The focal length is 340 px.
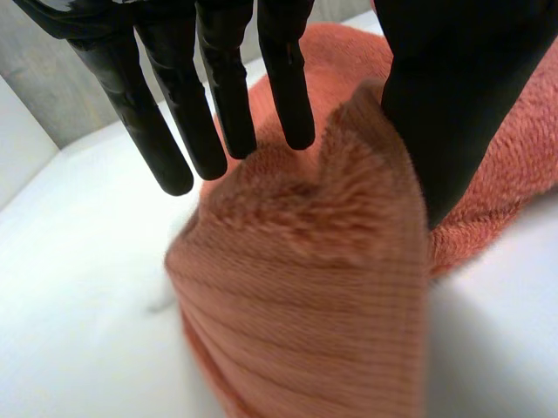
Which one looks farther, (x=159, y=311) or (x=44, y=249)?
(x=44, y=249)

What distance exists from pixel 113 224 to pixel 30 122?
462 mm

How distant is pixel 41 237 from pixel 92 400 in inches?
8.32

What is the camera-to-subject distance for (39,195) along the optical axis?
420 mm

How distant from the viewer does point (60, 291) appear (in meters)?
0.22

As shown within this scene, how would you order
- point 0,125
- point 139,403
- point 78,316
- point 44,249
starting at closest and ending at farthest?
point 139,403 < point 78,316 < point 44,249 < point 0,125

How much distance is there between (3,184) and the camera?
461 mm

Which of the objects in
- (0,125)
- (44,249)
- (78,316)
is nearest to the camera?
(78,316)

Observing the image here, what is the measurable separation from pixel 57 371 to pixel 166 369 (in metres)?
0.06

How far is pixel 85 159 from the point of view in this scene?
48.5 centimetres

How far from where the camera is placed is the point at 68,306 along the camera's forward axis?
0.682ft

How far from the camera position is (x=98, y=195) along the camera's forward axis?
34.1 centimetres

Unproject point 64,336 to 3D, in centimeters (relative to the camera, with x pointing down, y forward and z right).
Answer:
(7.0, 18.9, -12.0)

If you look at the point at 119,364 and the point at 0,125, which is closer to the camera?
the point at 119,364

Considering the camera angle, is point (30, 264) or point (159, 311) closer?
point (159, 311)

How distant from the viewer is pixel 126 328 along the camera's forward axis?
0.18 meters

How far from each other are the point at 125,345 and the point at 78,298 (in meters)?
0.06

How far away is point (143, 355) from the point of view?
16.5 cm

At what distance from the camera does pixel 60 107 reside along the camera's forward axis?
2.029 ft

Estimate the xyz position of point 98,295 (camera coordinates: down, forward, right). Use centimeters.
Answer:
(5.1, 20.8, -11.1)

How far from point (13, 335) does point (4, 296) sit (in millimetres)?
57

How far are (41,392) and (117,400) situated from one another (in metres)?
0.05

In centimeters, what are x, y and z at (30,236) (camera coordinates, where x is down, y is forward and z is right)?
(2.3, 31.8, -23.4)
